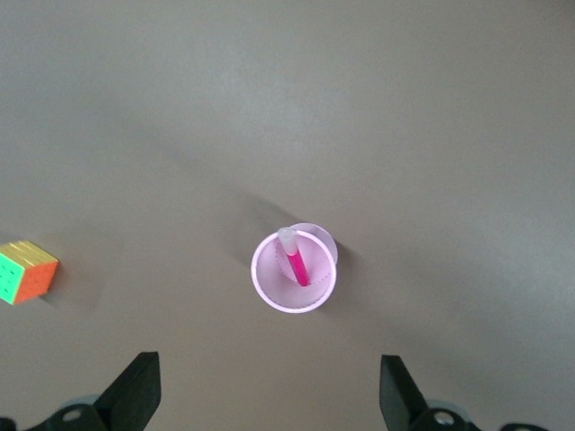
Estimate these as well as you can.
**Question:** How far does the TCP still need to travel forward to reach the level of the pink marker?
**Answer:** 8.5 inches

**Question:** Does the TCP fall short of the light pink cup after 5.9 inches along its heading? (yes/no)
**Answer:** yes

**Question:** Work out how much the end effector should move sideways and vertically to point at the pink marker.
**Answer:** right 0.1 inches, up 1.5 inches

**Question:** Can you confirm the jaws are lined up with the light pink cup to within 1.7 inches? (yes/no)
**Answer:** yes

